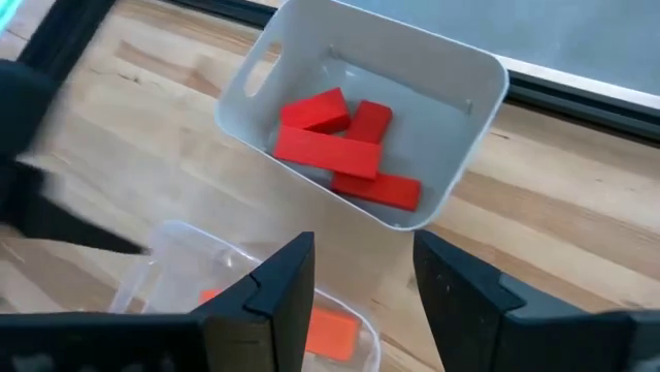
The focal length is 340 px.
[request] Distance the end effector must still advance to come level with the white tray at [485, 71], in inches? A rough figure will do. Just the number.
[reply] 7
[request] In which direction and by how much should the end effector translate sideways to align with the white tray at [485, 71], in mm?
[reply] 101 to the right
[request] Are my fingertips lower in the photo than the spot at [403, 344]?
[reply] no
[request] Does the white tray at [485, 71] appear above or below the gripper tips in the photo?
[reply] above
